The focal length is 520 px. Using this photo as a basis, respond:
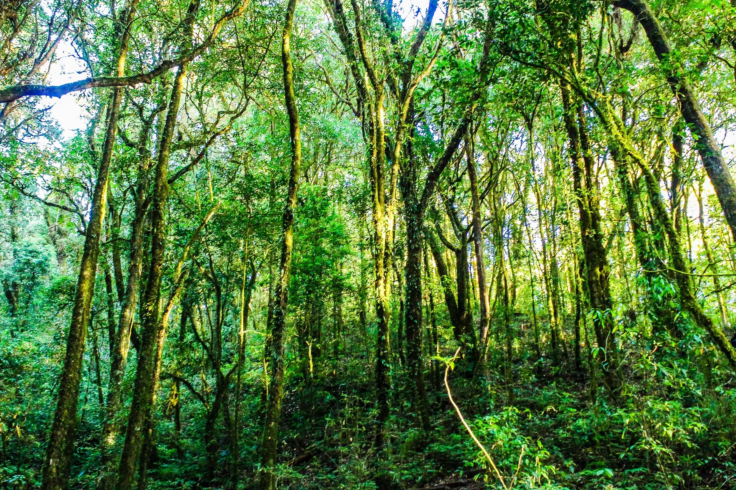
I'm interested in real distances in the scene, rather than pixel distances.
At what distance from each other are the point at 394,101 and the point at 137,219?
617 centimetres

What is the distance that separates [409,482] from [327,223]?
7454mm

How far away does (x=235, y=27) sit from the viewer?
10.7 meters

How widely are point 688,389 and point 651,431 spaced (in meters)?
0.74

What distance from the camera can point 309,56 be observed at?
1252cm

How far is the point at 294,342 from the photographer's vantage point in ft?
56.2

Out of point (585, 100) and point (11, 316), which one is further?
point (11, 316)

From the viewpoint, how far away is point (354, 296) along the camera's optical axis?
1722 centimetres

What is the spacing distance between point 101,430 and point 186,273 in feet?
12.3

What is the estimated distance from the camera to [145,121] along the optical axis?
39.7ft

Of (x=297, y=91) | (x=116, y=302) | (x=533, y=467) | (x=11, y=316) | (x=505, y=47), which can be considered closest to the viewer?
(x=533, y=467)

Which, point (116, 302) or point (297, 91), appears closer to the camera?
point (297, 91)

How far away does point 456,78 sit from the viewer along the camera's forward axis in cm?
807

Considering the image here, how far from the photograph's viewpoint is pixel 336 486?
33.7ft

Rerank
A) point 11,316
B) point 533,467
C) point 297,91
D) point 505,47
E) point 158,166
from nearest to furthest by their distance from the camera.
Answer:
point 533,467 < point 505,47 < point 158,166 < point 297,91 < point 11,316

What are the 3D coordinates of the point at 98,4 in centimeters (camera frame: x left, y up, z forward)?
(569, 509, 1088)

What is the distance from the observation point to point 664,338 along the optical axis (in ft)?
18.3

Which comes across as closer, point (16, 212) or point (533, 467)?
point (533, 467)

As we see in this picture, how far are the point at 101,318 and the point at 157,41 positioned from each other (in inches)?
412

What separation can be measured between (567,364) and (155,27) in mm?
13656

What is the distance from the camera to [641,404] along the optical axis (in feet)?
20.4

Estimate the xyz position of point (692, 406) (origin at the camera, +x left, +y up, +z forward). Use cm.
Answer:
(-500, -249, 793)

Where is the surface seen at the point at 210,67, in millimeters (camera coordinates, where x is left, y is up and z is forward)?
(3645, 4113, 11931)
